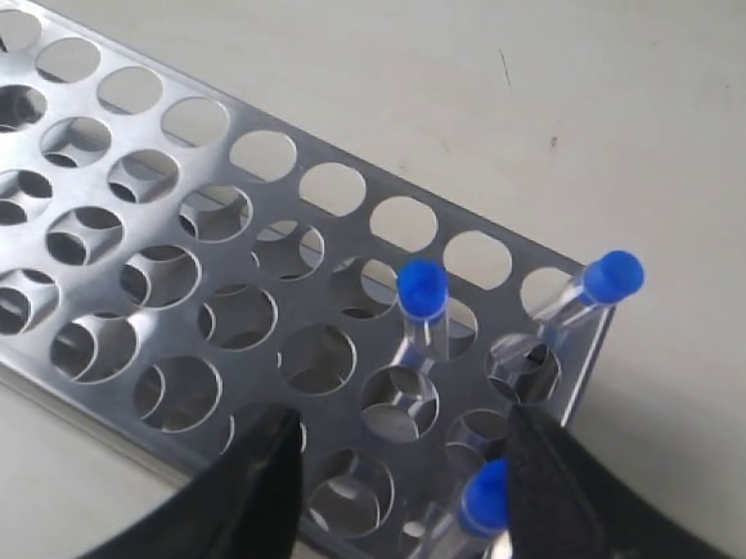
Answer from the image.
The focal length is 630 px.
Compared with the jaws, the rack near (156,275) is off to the left.
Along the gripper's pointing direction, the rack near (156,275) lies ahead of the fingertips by 8.0 cm.
